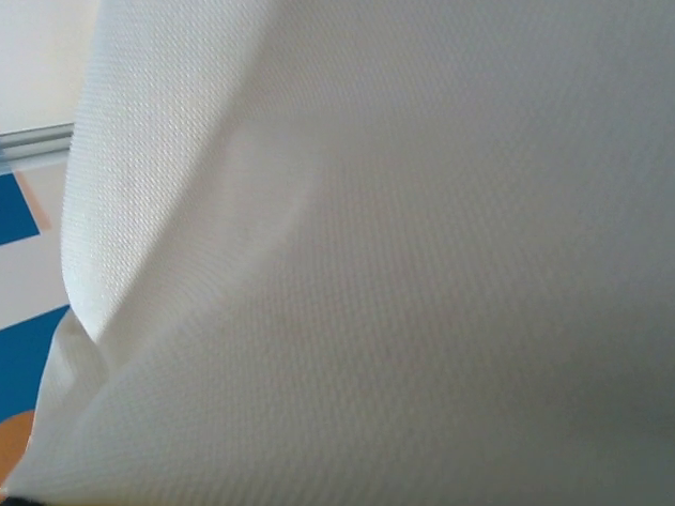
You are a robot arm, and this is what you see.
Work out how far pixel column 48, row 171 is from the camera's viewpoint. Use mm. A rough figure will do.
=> About 603 millimeters from the camera.
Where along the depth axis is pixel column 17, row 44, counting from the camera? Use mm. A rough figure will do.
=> Approximately 447 millimeters.
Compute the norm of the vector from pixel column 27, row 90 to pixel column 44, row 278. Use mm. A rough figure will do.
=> 240 millimeters
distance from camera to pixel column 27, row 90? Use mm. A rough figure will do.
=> I'd estimate 509 millimeters.
